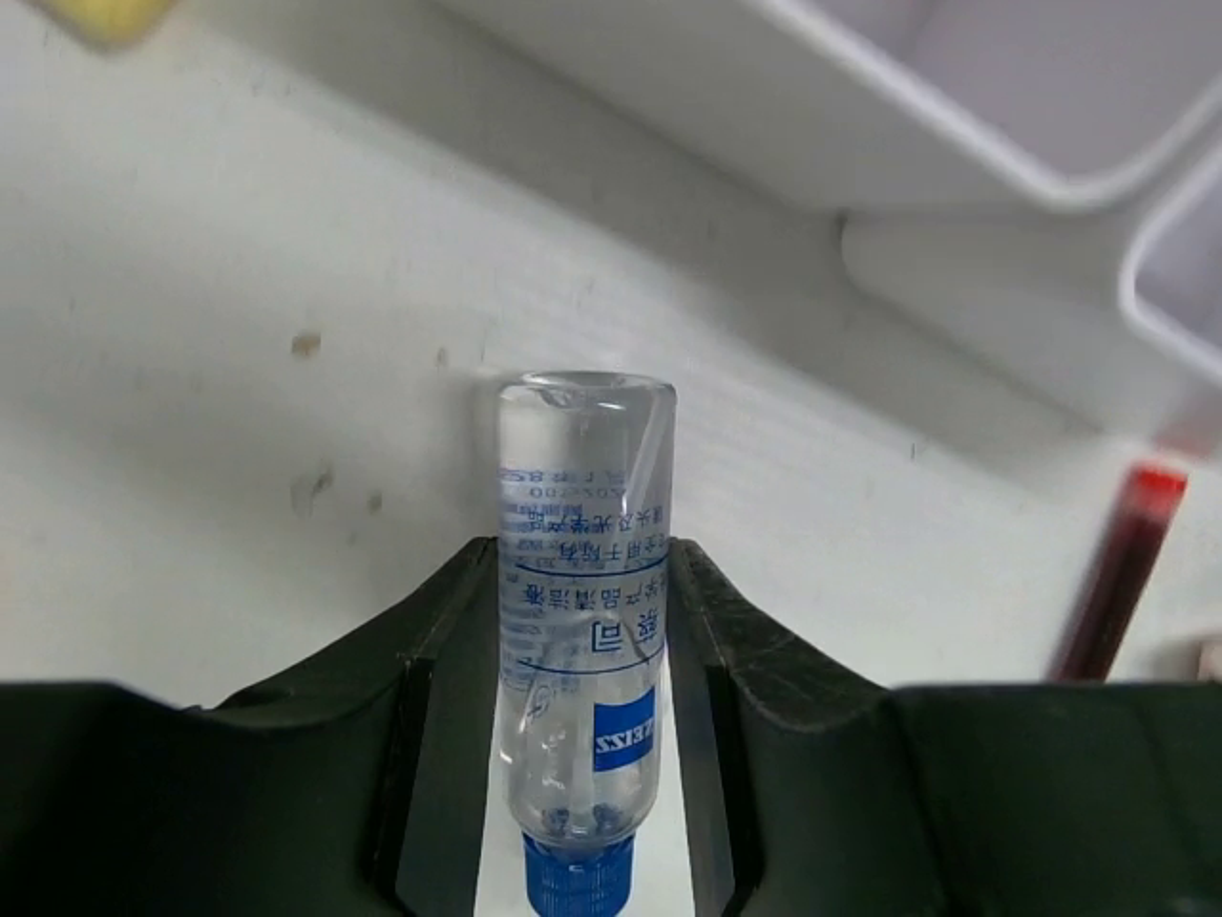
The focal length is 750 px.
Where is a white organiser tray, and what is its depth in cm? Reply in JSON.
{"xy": [846, 104], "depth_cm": 8.3}
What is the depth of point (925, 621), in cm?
17.9
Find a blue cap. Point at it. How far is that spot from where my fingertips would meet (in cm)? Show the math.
Where the fingertips would meet: pixel (587, 550), depth ≈ 14.9 cm
Blue cap: pixel (566, 887), depth ≈ 13.9 cm
Ahead = object depth - fingertip depth = 13.9 - 14.9 = -1.0 cm
Right of the fingertips ≈ -0.4 cm
Down from the fingertips ≈ 6.2 cm
Total distance = sqrt(ahead^2 + right^2 + down^2) = sqrt((-1.0)^2 + (-0.4)^2 + 6.2^2) = 6.3 cm
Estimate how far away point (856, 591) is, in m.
0.173
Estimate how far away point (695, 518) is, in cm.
16.1
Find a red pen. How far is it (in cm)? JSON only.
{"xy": [1152, 495], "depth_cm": 17.7}
